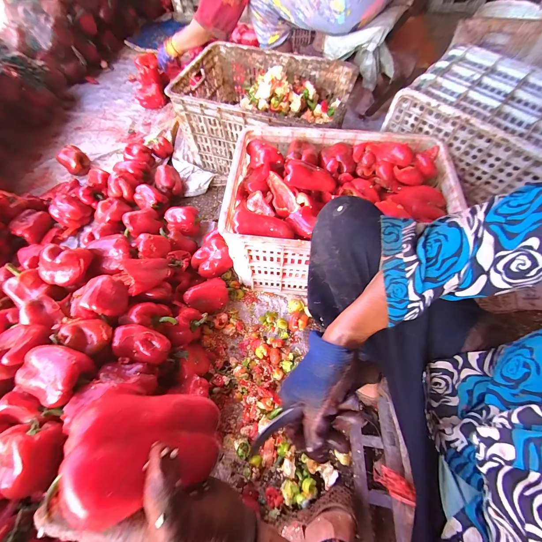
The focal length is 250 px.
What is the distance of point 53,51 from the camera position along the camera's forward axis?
1.136 m

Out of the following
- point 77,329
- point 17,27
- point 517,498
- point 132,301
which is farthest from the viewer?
point 17,27

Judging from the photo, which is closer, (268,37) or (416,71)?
(268,37)

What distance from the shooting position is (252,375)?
0.635 metres

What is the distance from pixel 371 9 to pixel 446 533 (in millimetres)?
1364

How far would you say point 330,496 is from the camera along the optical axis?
495 millimetres

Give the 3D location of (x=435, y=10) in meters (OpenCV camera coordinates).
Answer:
(1.126, -1.780, 1.711)

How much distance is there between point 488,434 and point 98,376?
602 mm

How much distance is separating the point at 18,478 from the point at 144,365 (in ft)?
0.710

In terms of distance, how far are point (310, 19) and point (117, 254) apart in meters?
1.072

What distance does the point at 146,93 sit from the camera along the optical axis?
111.8 cm

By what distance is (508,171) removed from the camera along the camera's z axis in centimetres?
58.2

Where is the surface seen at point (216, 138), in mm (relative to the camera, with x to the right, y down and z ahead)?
(-185, -446, 842)

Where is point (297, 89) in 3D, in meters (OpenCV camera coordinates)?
(0.091, -0.617, 0.852)

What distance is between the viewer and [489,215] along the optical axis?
0.855ft

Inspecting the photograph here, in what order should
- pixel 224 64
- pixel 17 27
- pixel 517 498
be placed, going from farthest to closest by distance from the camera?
pixel 17 27, pixel 224 64, pixel 517 498

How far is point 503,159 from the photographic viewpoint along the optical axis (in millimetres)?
570

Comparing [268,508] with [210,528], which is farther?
[268,508]

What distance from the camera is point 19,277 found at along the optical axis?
59.1 centimetres

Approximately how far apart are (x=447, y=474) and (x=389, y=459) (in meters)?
0.130

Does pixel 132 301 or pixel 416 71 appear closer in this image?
pixel 132 301

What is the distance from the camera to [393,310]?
282mm

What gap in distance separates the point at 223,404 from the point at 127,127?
119.9 cm
